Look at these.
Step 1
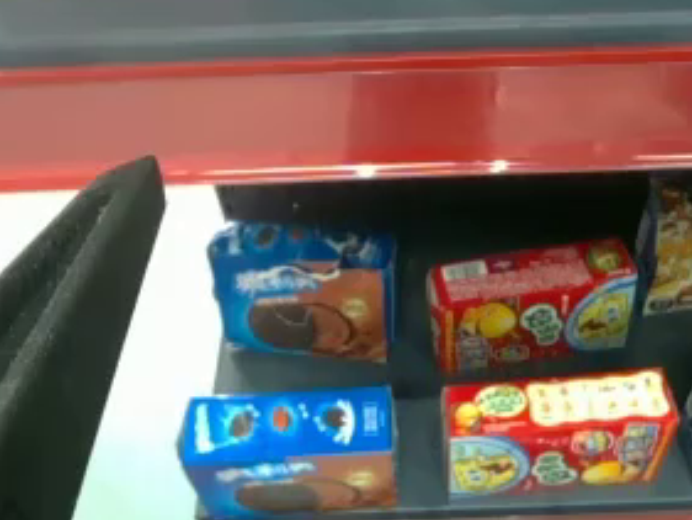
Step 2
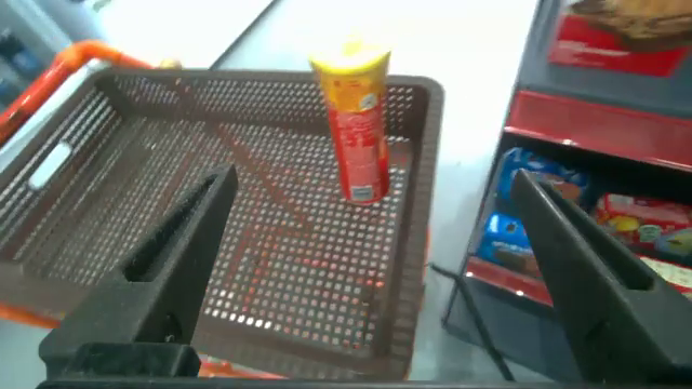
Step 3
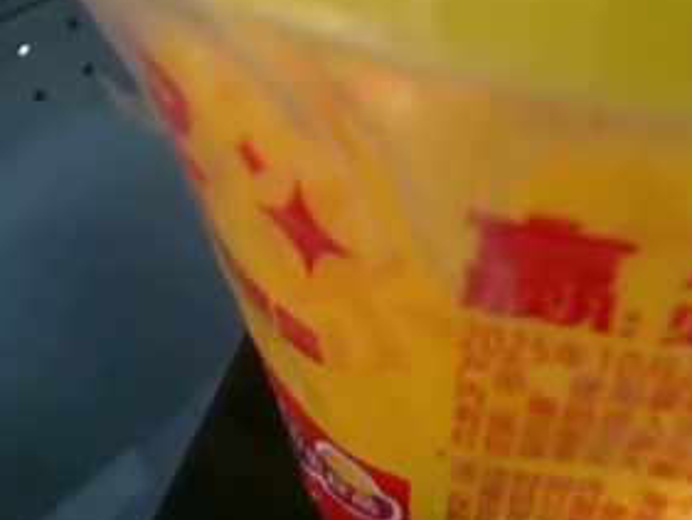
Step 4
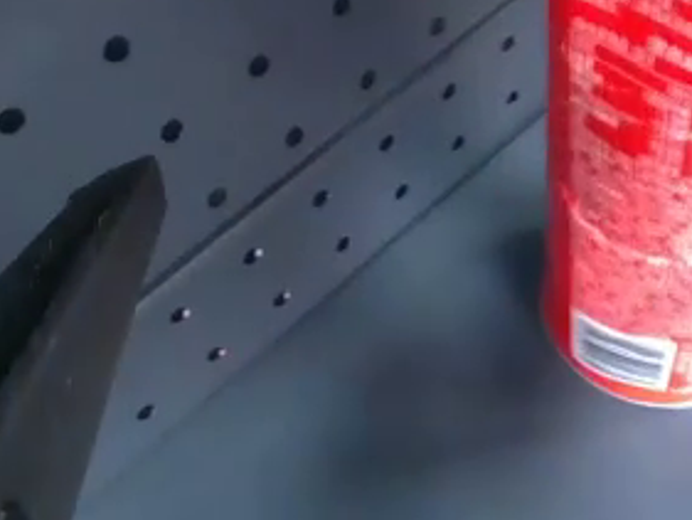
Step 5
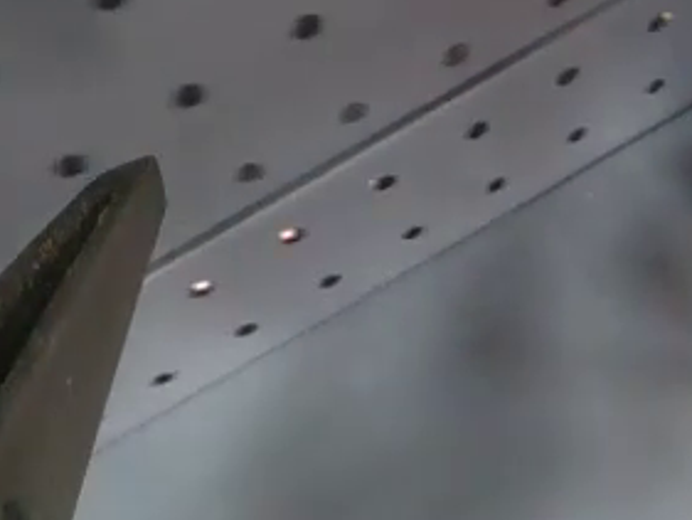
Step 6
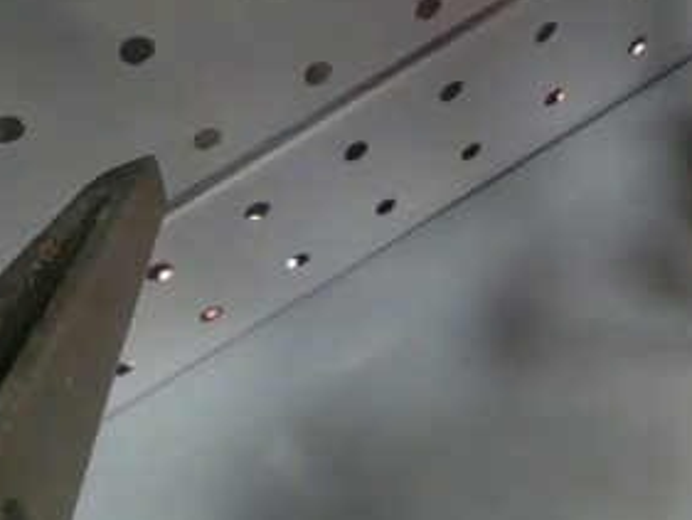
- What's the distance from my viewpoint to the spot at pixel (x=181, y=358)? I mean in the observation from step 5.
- ~20.5 centimeters
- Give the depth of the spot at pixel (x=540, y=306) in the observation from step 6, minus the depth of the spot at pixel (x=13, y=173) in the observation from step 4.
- 3.0 centimeters
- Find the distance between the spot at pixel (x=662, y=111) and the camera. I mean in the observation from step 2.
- ~27.7 centimeters
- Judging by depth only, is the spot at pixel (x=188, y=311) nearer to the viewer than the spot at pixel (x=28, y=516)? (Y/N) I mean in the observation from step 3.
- N
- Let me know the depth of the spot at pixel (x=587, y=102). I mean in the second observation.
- ~30.0 centimeters
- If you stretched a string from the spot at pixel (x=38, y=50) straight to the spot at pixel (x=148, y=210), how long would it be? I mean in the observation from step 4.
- ~4.7 centimeters
